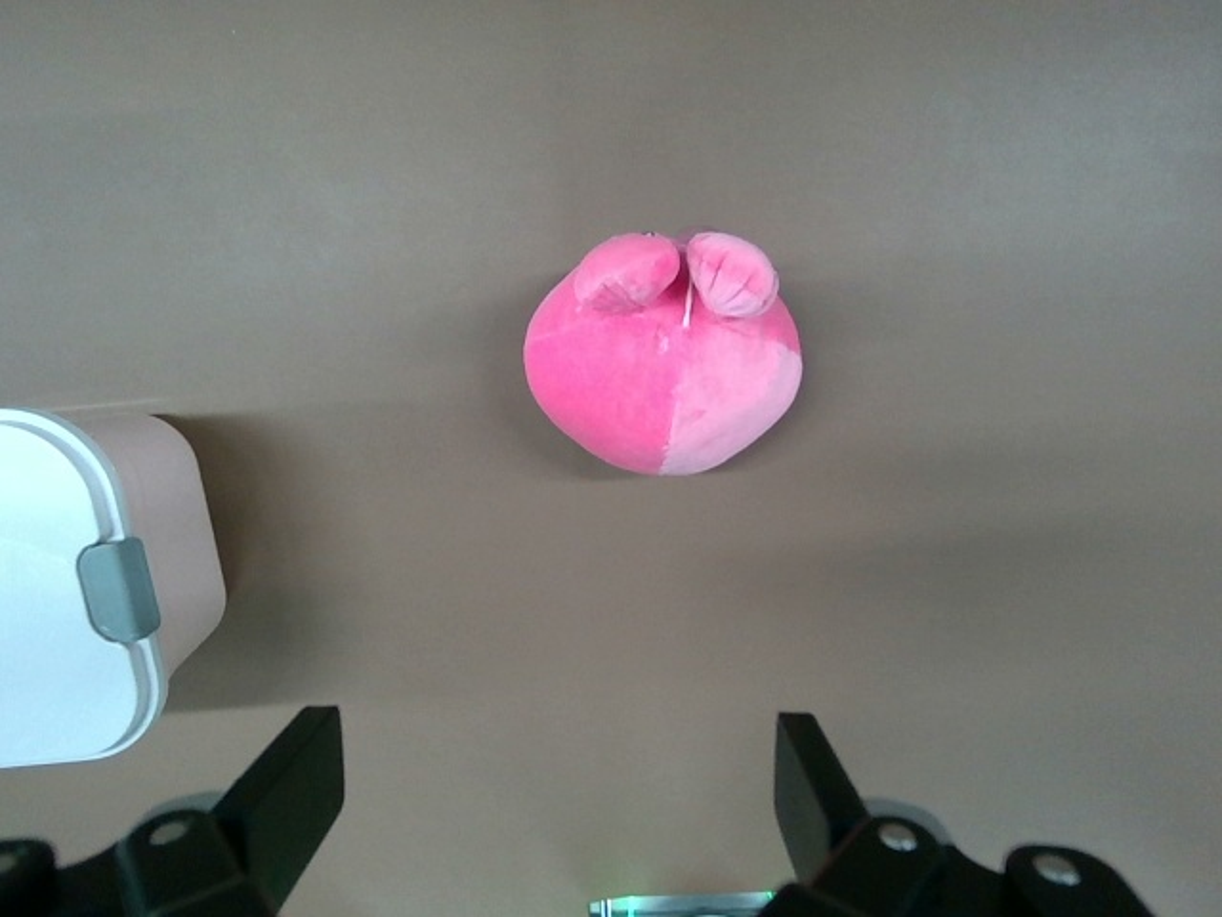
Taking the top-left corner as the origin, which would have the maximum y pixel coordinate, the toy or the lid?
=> The lid.
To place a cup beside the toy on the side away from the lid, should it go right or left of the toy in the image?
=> Right.
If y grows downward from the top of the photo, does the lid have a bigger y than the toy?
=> Yes.
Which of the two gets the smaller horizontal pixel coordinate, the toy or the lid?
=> The lid.
